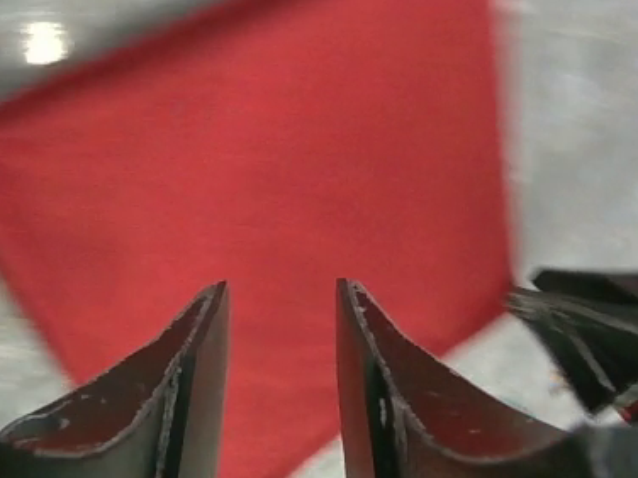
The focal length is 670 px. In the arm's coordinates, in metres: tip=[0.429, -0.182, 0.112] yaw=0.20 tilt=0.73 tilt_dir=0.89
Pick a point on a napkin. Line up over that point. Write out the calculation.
Napkin: at (279, 143)
Spot straight below the gripper: (105, 158)
Error right in the image ≈ 0.074 m
Error up in the image ≈ -0.010 m (as if seen from straight overhead; perspective puts the point's pixel above the landing spot)
Image right, in the arm's axes = (cos(yaw), sin(yaw)) = (cos(0.20), sin(0.20)) = (0.980, 0.199)
Image up, in the arm's axes = (-sin(yaw), cos(yaw)) = (-0.199, 0.980)
Move = error right * image right + error up * image up = 0.074 * (0.980, 0.199) + (-0.010) * (-0.199, 0.980) = (0.075, 0.005) m
Goal = tip + move = (0.429, -0.182) + (0.075, 0.005) = (0.504, -0.177) m
Distance to move = sqrt(0.075^2 + 0.005^2) = 0.075 m
Already lined up (within 0.02 m)? 0.075 >= 0.02, so no
